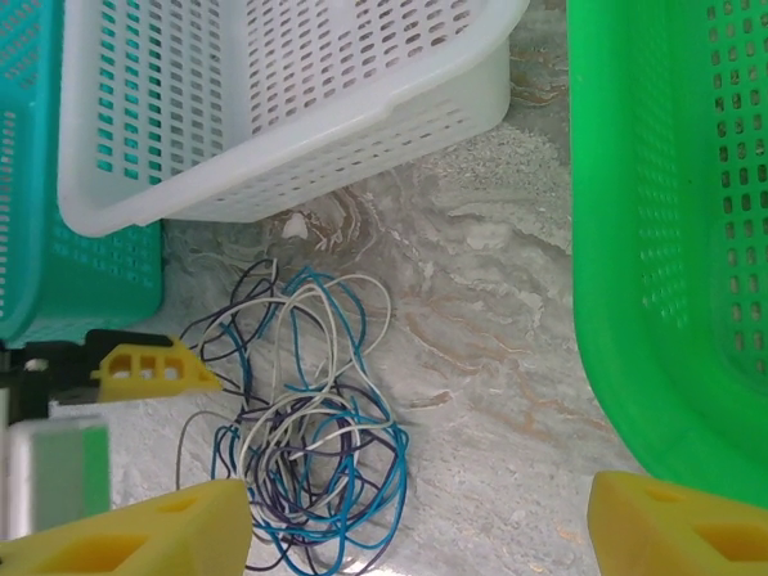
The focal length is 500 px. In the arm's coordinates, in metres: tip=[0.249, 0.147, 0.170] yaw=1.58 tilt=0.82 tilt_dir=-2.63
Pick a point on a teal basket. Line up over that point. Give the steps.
Teal basket: at (70, 283)
Where the gripper would land: (575, 460)
Offset right in the image: about -0.259 m
Offset up in the image: about 0.100 m
Image right, in the arm's axes = (cos(yaw), sin(yaw)) = (cos(1.58), sin(1.58)) = (-0.009, 1.000)
Image up, in the arm's axes = (-sin(yaw), cos(yaw)) = (-1.000, -0.009)
Move = offset right * image right + offset up * image up = -0.259 * (-0.009, 1.000) + 0.100 * (-1.000, -0.009) = (-0.098, -0.260) m
Target = tip + move = (0.249, 0.147) + (-0.098, -0.260) = (0.151, -0.113) m
Distance to move = sqrt((-0.098)^2 + (-0.260)^2) = 0.278 m
Lined up already (within 0.02 m)? 0.278 >= 0.02, so no
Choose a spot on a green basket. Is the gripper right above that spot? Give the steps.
Green basket: at (699, 99)
Where the gripper would land: (575, 460)
Offset right in the image: about 0.070 m
Offset up in the image: about 0.156 m
Image right, in the arm's axes = (cos(yaw), sin(yaw)) = (cos(1.58), sin(1.58)) = (-0.009, 1.000)
Image up, in the arm's axes = (-sin(yaw), cos(yaw)) = (-1.000, -0.009)
Move = offset right * image right + offset up * image up = 0.070 * (-0.009, 1.000) + 0.156 * (-1.000, -0.009) = (-0.157, 0.069) m
Target = tip + move = (0.249, 0.147) + (-0.157, 0.069) = (0.092, 0.216) m
Distance to move = sqrt((-0.157)^2 + 0.069^2) = 0.171 m
Lined up (within 0.02 m)? 0.171 >= 0.02, so no
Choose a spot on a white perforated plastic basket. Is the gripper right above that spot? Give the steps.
White perforated plastic basket: at (210, 109)
Where the gripper would land: (575, 460)
Offset right in the image: about -0.219 m
Offset up in the image: about 0.234 m
Image right, in the arm's axes = (cos(yaw), sin(yaw)) = (cos(1.58), sin(1.58)) = (-0.009, 1.000)
Image up, in the arm's axes = (-sin(yaw), cos(yaw)) = (-1.000, -0.009)
Move = offset right * image right + offset up * image up = -0.219 * (-0.009, 1.000) + 0.234 * (-1.000, -0.009) = (-0.232, -0.221) m
Target = tip + move = (0.249, 0.147) + (-0.232, -0.221) = (0.017, -0.074) m
Distance to move = sqrt((-0.232)^2 + (-0.221)^2) = 0.320 m
Lined up (within 0.02 m)? 0.320 >= 0.02, so no
